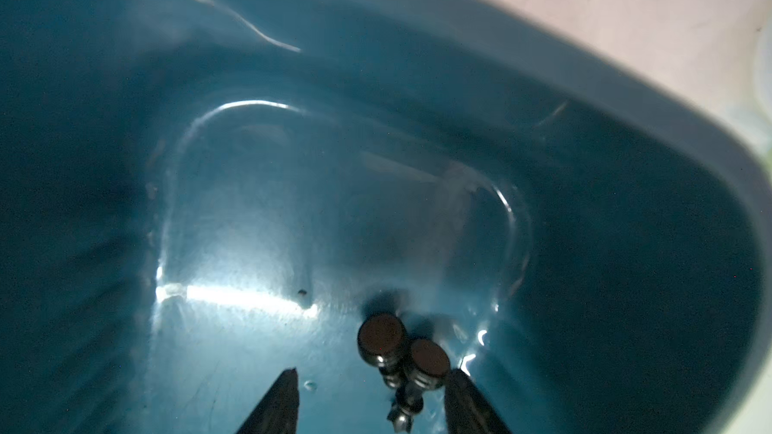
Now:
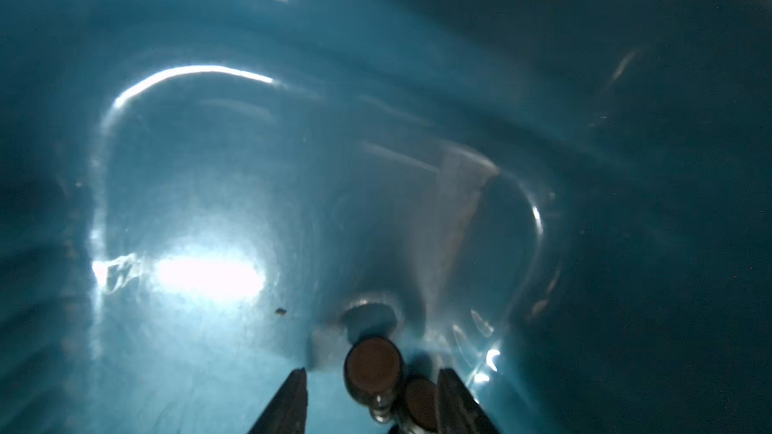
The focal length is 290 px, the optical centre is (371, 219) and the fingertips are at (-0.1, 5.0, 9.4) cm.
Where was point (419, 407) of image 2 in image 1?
[422, 359]
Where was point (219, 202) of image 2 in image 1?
[257, 201]
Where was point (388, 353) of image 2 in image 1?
[393, 326]
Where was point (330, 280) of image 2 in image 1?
[343, 265]
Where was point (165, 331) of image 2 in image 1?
[210, 308]
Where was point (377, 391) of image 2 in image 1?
[386, 352]
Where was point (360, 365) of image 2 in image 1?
[370, 332]
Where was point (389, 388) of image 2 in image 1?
[395, 350]
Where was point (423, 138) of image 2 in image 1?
[414, 150]
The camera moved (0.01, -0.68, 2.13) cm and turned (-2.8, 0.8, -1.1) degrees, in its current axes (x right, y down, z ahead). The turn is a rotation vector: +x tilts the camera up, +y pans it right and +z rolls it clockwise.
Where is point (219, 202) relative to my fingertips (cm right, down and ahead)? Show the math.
Same point in image 1: (257, 201)
Lens distortion: small
Without the rotation = (257, 201) rotated by (2.8, -0.8, 1.1) degrees = (252, 184)
Shift in x = 252 − 219 = 33 px
Pixels from centre = 252 − 371 = -119 px
Depth = (focal length × move right − pixels from centre × move ahead) ÷ shift = (290 × 0.01 − (-119) × 2.13) ÷ 33 = (2.9 − (-253.47)) ÷ 33 = 256.37 ÷ 33 = 7.8 cm
Right of the camera = (x − centre x) × depth ÷ focal length = (219 − 371) × 7.8 ÷ 290 = -4.1 cm
Down from the camera = (y − centre y) × depth ÷ focal length = (202 − 219) × 7.8 ÷ 290 = -0.5 cm
Offset = (right, down, depth) − fingertips = (-4.1, -0.5, 7.8) − (-0.1, 5.0, 9.4) = (-4.0, -5.5, -1.6) cm
Would closing now pinch that exact spot? no
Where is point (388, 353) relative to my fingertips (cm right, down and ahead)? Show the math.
Same point in image 1: (393, 326)
Lens distortion: small
Without the rotation = (393, 326) rotated by (2.8, -0.8, 1.1) degrees = (387, 310)
Shift in y = 310 − 353 = -43 px
Pixels from centre = 310 − 219 = 91 px
Depth = (focal length × move down − pixels from centre × move ahead) ÷ shift = (290 × (-0.68) − 91 × 2.13) ÷ (-43) = (-197.2 − 193.83) ÷ (-43) = -391.03 ÷ (-43) = 9.1 cm
Right of the camera ≈ 0.5 cm
Down from the camera ≈ 3.9 cm
Offset = (right, down, depth) − fingertips = (0.5, 3.9, 9.1) − (-0.1, 5.0, 9.4) = (0.6, -1.1, -0.3) cm
Would closing now pinch that exact spot? maybe
